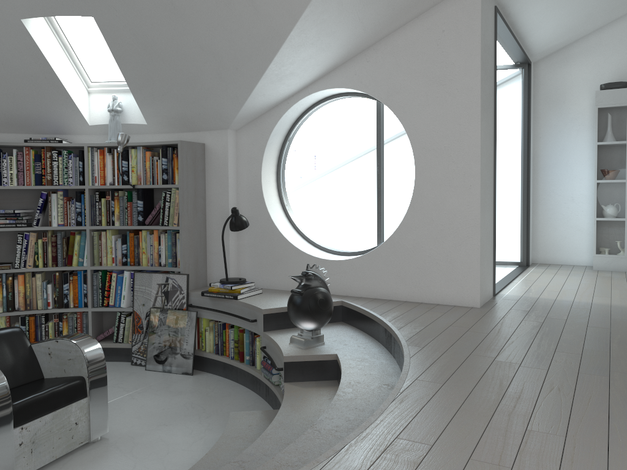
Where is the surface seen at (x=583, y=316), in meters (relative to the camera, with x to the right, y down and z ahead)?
(1.88, 0.68, 3.79)

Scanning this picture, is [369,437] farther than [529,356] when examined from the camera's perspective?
No

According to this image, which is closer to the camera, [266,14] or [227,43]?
[266,14]

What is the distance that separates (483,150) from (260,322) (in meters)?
2.15

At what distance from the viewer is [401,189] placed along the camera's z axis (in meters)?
41.3

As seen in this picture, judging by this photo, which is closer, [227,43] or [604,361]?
[604,361]

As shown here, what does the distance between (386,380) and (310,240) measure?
2233 millimetres

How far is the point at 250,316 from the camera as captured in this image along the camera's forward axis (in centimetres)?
430

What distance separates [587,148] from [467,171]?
123 inches

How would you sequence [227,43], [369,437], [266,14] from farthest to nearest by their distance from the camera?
[227,43]
[266,14]
[369,437]

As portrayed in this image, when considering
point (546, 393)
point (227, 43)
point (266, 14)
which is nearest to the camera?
point (546, 393)

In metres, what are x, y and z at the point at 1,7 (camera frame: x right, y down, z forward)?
(-2.32, -1.57, 4.04)

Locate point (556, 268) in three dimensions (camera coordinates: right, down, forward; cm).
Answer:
(278, 57, 619)

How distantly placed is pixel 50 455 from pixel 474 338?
8.36 ft

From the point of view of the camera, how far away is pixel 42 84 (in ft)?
15.5

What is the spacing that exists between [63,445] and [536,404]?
2632 millimetres

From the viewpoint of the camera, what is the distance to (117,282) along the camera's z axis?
5095 millimetres

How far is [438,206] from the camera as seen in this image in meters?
4.22

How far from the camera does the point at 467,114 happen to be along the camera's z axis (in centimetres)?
408

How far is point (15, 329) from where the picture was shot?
3546 millimetres

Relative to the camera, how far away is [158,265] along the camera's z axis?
5.07 m

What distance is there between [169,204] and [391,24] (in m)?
2.47

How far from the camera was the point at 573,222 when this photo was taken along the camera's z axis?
6.50 meters
